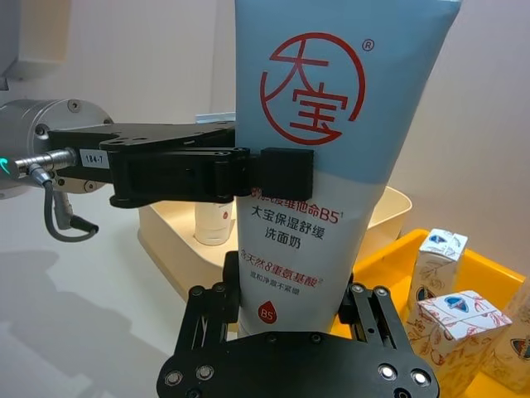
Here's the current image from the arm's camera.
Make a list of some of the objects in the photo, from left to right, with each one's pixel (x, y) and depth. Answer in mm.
beige plastic bin: [166, 229], 345 mm
yellow plastic bin: [392, 267], 377 mm
small patterned box: [436, 264], 302 mm
small patterned box: [455, 333], 213 mm

